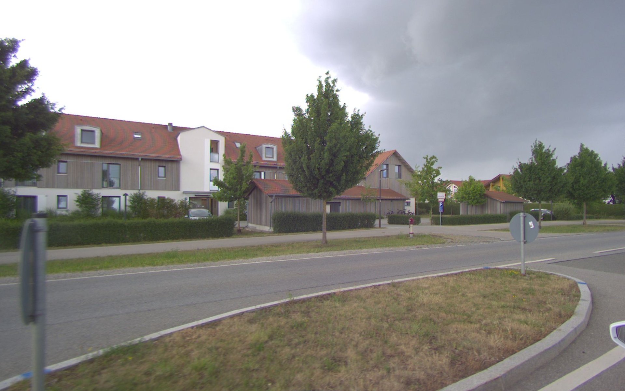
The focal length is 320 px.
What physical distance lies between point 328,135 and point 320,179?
1975 millimetres

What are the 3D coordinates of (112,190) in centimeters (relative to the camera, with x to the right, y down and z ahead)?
(-1836, -64, 2912)

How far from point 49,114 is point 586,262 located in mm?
16143

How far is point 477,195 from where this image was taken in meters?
35.3

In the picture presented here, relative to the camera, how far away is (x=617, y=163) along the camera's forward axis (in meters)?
33.9

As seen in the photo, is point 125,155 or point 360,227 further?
point 125,155

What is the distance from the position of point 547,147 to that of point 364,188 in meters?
20.9

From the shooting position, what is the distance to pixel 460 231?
723 inches

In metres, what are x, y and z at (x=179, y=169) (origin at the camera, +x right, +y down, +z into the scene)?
(-13.45, -2.69, 31.93)

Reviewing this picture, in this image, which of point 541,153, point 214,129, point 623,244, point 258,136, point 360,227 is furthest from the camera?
point 258,136

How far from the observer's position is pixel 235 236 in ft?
52.9

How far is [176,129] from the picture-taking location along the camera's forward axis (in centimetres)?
3239

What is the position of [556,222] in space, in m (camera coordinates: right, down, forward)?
(21.06, 2.08, 27.92)

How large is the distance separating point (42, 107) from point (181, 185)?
22911 mm

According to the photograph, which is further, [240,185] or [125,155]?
[125,155]

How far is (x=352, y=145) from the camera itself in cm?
1304

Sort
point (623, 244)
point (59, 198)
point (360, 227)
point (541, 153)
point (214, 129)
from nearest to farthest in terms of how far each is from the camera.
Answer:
point (623, 244)
point (360, 227)
point (541, 153)
point (59, 198)
point (214, 129)

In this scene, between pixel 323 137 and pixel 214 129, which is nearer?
pixel 323 137

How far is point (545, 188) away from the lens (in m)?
23.7

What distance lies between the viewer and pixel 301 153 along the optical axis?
43.5ft

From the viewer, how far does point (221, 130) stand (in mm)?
38645

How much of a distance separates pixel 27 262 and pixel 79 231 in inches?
229

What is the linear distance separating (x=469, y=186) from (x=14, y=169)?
3659 cm
